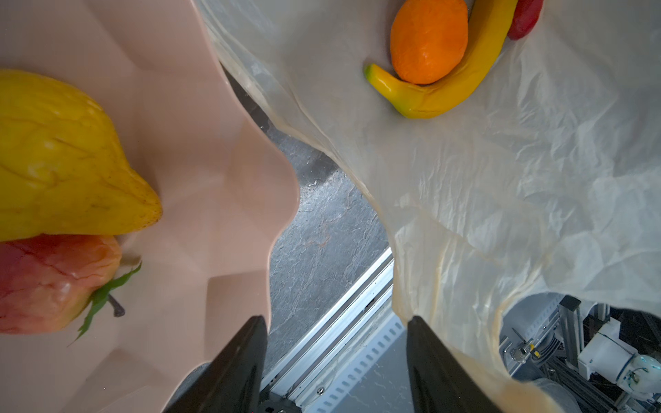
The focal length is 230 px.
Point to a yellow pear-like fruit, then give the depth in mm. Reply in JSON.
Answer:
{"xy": [64, 157], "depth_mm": 91}

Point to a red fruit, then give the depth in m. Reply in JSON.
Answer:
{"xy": [524, 18], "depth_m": 0.202}

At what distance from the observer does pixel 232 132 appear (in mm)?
125

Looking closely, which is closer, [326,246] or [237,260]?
[237,260]

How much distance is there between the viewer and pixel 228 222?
0.504ft

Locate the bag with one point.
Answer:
(500, 179)

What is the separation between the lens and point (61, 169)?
0.091 metres

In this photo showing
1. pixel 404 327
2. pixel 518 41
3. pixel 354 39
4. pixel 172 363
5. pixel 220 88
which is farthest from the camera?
pixel 404 327

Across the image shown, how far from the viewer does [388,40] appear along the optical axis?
0.617ft

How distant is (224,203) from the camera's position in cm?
15.2

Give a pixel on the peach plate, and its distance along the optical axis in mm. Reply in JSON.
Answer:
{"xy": [213, 179], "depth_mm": 149}

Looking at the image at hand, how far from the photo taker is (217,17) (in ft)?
0.470

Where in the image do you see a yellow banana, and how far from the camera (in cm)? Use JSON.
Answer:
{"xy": [439, 82], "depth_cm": 19.3}

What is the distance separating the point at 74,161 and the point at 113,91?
1.97 inches

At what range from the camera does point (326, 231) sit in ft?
0.735

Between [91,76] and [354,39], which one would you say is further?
[354,39]

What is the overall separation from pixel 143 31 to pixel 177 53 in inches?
0.56

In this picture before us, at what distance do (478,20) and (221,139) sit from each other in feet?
0.739

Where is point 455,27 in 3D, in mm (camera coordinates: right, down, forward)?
(87, -116, 166)

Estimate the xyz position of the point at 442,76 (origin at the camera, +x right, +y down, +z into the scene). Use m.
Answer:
(0.089, -0.094, 0.189)

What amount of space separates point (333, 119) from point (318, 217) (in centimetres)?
8.2

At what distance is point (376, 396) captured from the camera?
1.115ft
